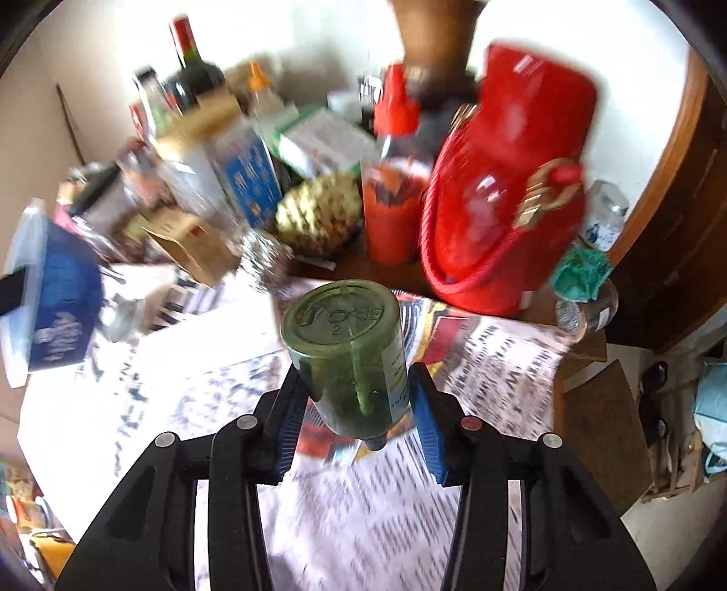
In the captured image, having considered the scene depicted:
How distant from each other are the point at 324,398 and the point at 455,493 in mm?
148

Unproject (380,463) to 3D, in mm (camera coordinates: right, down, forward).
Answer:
(18, 119, 180)

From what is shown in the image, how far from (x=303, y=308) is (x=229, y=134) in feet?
0.705

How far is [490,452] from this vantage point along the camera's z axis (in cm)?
6.0

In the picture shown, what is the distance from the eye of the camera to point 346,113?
320 millimetres

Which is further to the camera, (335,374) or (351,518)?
(351,518)

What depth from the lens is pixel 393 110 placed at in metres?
0.181

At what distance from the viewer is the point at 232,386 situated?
0.223 metres

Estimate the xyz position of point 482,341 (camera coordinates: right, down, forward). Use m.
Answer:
(0.105, 0.034, 0.212)

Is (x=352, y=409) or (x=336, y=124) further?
(x=336, y=124)

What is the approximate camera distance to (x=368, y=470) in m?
0.178

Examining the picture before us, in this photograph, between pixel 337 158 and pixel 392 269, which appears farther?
pixel 337 158

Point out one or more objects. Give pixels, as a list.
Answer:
- red flask (505,191)
- small green glass bottle (350,355)

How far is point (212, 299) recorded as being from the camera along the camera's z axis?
26.8 cm

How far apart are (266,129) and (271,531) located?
412 millimetres

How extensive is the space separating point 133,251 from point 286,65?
41.3cm

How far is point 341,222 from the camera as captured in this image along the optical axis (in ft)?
0.860

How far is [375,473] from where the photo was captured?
0.579 ft
